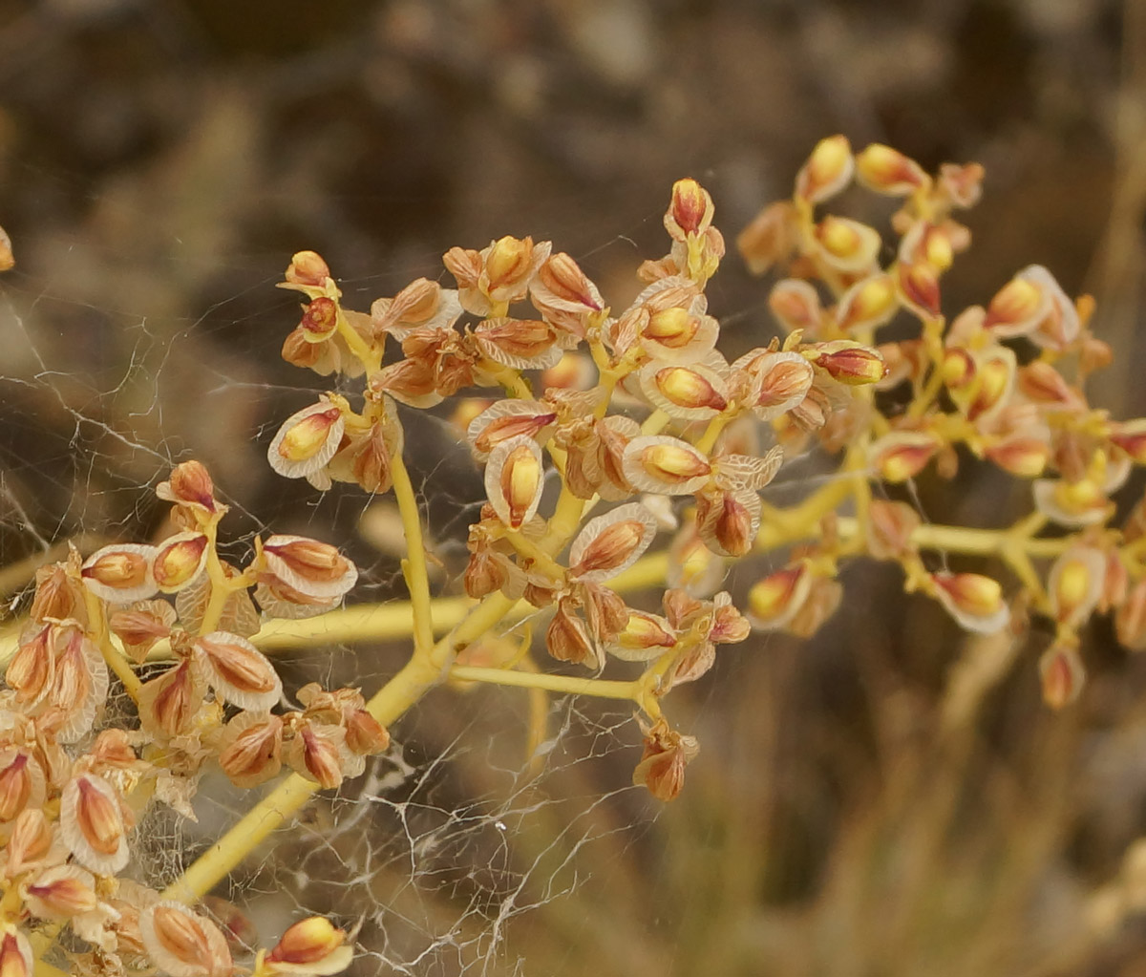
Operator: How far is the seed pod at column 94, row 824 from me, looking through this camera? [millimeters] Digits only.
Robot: 116
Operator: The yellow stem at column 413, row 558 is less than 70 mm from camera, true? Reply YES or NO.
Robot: NO
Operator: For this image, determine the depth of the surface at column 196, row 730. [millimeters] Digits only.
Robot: 127
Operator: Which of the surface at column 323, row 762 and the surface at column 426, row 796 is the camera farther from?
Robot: surface at column 426, row 796
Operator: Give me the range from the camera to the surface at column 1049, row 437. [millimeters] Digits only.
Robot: 161
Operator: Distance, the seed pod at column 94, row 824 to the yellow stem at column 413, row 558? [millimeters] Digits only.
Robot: 30
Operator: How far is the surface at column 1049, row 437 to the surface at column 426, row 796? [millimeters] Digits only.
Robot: 61
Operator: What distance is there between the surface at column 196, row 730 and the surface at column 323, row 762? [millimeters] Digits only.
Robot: 10
